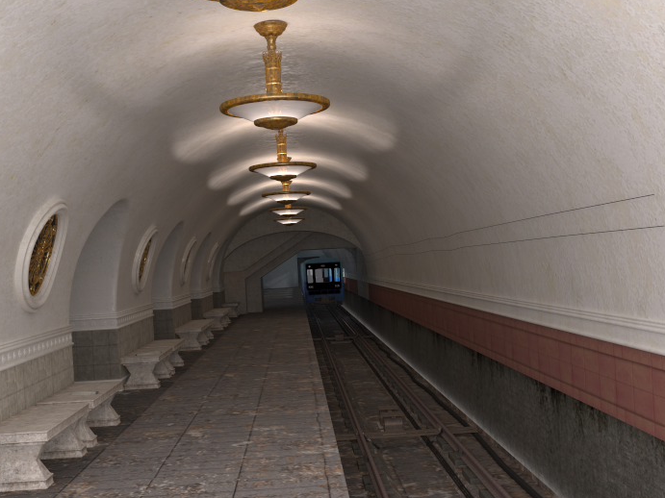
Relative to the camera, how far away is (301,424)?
9618mm

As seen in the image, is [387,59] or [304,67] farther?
[304,67]

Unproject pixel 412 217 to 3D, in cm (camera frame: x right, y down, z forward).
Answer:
(158, -62, 1702)

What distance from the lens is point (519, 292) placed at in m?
10.6

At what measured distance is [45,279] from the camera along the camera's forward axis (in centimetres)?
918

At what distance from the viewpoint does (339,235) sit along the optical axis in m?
31.9

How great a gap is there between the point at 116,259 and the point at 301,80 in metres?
4.64

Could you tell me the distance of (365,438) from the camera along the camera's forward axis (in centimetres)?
1305

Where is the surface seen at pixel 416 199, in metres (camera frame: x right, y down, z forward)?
(1.49, -0.88, 15.29)

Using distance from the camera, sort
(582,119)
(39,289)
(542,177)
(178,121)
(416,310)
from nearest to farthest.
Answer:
(582,119) → (542,177) → (39,289) → (178,121) → (416,310)

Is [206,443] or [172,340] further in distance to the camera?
[172,340]

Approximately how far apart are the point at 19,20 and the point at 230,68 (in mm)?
3873

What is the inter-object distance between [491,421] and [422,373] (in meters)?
7.06

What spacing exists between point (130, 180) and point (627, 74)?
739 centimetres

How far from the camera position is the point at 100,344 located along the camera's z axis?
13.1 metres

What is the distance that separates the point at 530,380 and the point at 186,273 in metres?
12.1

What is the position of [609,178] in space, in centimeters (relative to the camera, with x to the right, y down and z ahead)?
(218, -56, 679)

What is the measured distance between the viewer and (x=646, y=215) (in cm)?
642

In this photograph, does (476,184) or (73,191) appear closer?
(73,191)

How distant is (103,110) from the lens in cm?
823

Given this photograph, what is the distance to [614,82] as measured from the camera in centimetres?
575

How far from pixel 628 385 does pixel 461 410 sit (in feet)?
27.6

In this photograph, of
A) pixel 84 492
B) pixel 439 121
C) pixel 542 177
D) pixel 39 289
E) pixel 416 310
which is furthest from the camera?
pixel 416 310
